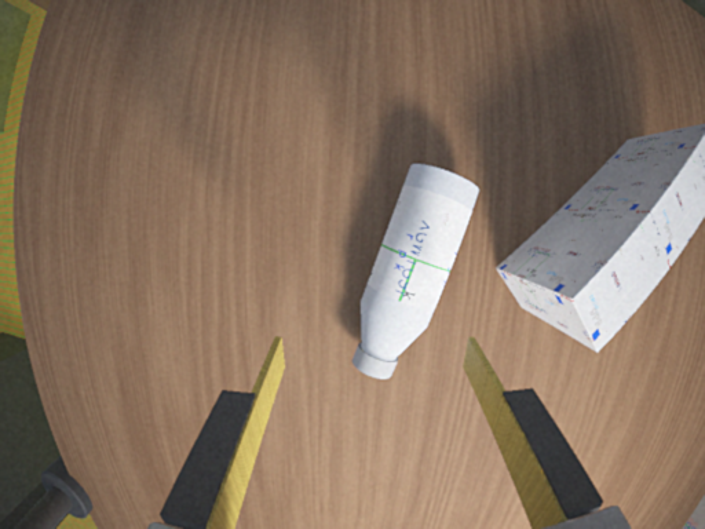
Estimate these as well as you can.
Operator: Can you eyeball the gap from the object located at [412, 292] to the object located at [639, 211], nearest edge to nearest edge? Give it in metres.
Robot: 0.044
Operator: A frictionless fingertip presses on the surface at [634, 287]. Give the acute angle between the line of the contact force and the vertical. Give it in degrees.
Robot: 0
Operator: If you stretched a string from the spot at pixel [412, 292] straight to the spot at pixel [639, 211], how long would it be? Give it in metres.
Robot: 0.151
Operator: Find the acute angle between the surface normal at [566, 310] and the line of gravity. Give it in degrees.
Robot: 90
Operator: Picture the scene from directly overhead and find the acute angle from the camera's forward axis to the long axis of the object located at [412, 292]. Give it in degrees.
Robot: 20
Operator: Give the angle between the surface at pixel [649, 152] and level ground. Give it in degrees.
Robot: 90
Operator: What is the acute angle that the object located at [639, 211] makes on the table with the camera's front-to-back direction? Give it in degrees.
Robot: 50
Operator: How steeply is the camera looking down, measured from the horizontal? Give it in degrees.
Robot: 82
